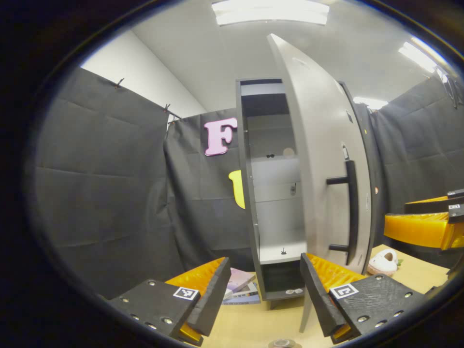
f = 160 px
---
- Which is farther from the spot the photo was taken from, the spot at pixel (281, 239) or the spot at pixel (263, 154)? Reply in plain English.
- My answer is the spot at pixel (263, 154).
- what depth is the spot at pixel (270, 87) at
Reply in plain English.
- It's about 229 millimetres away.
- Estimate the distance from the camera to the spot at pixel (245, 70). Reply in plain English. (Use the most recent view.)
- It's roughly 1064 millimetres from the lens.
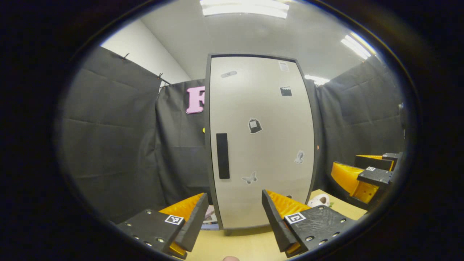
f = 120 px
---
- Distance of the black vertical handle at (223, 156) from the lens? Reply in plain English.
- 358 millimetres.
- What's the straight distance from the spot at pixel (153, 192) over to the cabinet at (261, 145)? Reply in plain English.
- It's about 1086 millimetres.
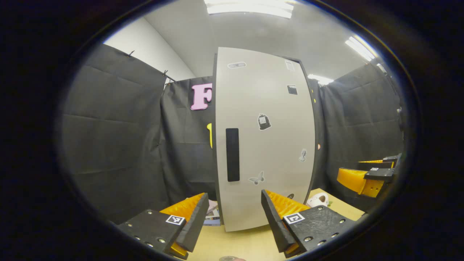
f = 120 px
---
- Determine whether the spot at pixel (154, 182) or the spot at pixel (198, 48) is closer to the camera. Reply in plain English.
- Should be the spot at pixel (154, 182).
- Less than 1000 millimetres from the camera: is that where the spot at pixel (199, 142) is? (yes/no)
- Yes.
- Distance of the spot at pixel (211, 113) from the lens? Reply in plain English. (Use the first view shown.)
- It's roughly 656 millimetres from the lens.
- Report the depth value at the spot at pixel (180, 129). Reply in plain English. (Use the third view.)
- It's 522 millimetres away.
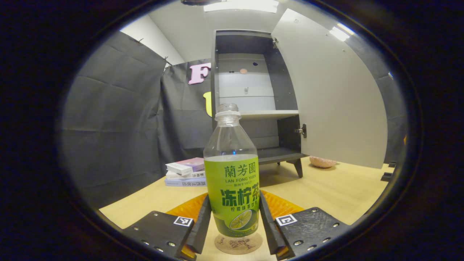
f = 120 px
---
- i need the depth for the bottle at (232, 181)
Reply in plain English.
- Maybe 82 millimetres.
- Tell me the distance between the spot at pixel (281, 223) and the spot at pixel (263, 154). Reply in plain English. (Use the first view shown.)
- They're about 191 millimetres apart.
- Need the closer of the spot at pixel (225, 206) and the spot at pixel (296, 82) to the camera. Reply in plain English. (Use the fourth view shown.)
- The spot at pixel (225, 206), by the look of it.
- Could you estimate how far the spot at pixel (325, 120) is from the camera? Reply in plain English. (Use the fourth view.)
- About 154 millimetres from the camera.
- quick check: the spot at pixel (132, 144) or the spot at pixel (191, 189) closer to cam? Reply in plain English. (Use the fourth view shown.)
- The spot at pixel (191, 189), by the look of it.
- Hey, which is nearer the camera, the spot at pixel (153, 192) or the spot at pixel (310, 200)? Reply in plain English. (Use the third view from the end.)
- I'd say the spot at pixel (310, 200).
